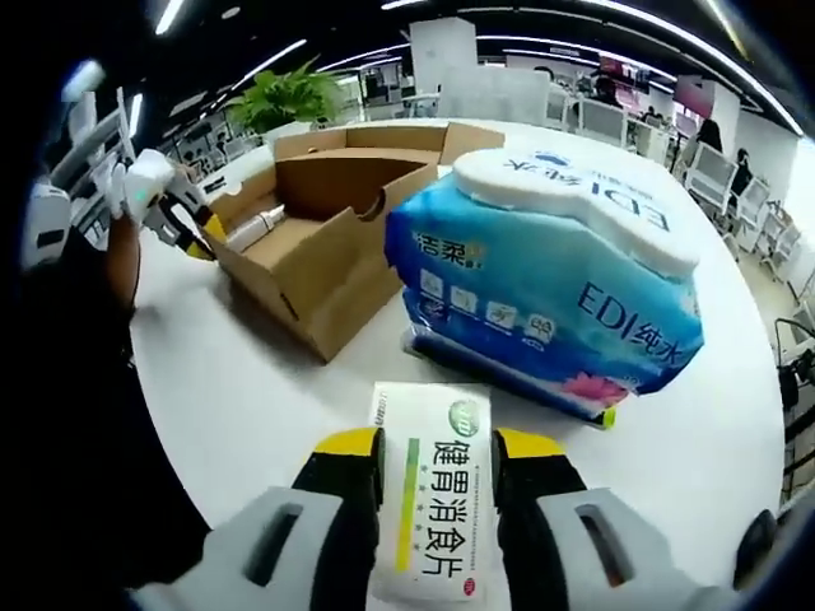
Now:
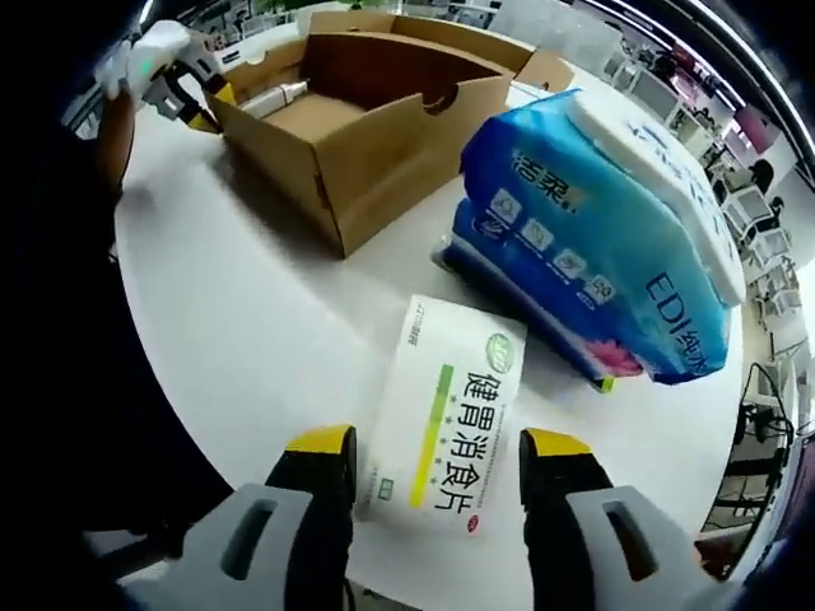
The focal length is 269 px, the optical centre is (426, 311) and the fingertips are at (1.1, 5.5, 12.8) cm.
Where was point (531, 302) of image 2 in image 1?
[497, 364]
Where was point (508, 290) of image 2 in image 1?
[475, 360]
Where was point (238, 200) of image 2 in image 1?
[237, 321]
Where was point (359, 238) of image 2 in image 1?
[338, 342]
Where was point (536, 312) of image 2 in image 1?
[506, 373]
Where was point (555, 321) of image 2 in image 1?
[525, 375]
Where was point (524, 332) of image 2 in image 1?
[487, 393]
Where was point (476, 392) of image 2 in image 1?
[445, 459]
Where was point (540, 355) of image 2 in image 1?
[528, 413]
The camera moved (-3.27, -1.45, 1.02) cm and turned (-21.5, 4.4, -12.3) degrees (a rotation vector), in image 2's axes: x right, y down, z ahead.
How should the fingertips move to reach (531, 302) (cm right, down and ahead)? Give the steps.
In image 1: (497, 364)
Lens distortion: too large to triangulate
Estimated depth ≈ 14.0 cm
Right of the camera ≈ 5.8 cm
Down from the camera ≈ -0.5 cm
Offset = (right, down, depth) - fingertips = (5.8, -0.5, 14.0) - (1.1, 5.5, 12.8) = (4.7, -6.0, 1.2) cm
Between the fingers? no
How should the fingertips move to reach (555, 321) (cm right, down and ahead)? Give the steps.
In image 1: (525, 375)
Lens distortion: too large to triangulate
Estimated depth ≈ 13.6 cm
Right of the camera ≈ 7.1 cm
Down from the camera ≈ 0.6 cm
Offset = (right, down, depth) - fingertips = (7.1, 0.6, 13.6) - (1.1, 5.5, 12.8) = (6.0, -4.9, 0.8) cm
Between the fingers? no
